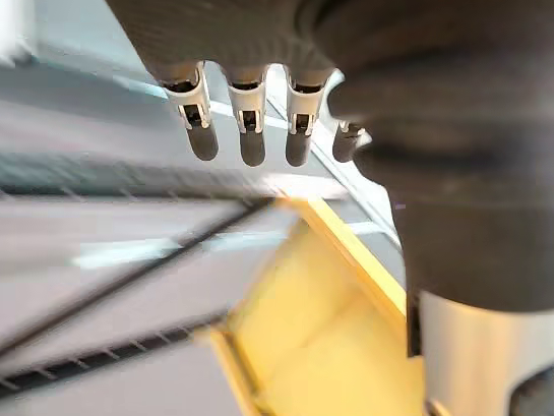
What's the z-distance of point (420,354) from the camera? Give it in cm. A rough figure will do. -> 8 centimeters
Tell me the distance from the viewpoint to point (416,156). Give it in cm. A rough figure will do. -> 6 centimeters
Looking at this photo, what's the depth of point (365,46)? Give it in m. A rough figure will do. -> 0.06 meters
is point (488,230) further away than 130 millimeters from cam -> No
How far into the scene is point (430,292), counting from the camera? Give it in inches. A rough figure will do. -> 3 inches
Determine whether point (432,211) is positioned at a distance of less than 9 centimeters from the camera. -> Yes
